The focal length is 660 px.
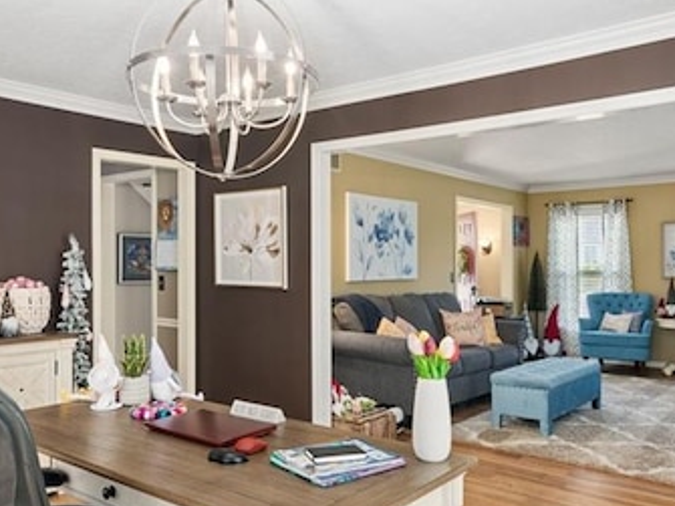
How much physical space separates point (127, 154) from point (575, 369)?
3992 mm

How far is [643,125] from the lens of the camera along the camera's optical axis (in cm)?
551

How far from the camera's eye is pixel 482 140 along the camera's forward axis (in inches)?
235

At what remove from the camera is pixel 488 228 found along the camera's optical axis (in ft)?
31.6

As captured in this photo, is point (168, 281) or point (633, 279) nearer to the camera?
point (168, 281)

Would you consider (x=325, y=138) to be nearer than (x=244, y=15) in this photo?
No

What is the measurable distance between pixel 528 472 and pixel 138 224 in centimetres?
402

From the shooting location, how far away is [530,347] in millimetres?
8649

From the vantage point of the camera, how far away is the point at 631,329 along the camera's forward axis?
818 centimetres

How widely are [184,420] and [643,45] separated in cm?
262

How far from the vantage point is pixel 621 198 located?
8.80 metres

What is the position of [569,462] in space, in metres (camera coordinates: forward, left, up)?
(4.42, -1.53, -1.40)

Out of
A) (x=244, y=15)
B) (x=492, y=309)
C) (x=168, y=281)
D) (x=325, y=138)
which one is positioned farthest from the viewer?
(x=492, y=309)

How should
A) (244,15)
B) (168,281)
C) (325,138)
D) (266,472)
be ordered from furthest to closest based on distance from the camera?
(168,281)
(325,138)
(244,15)
(266,472)

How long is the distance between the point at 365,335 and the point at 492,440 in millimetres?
1262

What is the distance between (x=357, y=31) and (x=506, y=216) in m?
6.42

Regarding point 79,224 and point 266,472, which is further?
point 79,224

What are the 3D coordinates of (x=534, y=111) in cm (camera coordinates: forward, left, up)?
(344, -99, 71)

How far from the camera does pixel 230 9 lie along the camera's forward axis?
1948mm

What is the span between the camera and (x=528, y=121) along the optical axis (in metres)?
3.50

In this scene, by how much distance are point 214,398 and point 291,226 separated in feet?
4.78

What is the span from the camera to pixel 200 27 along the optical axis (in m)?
2.94

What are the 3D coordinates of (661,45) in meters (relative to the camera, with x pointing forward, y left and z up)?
(3.10, -1.45, 0.93)
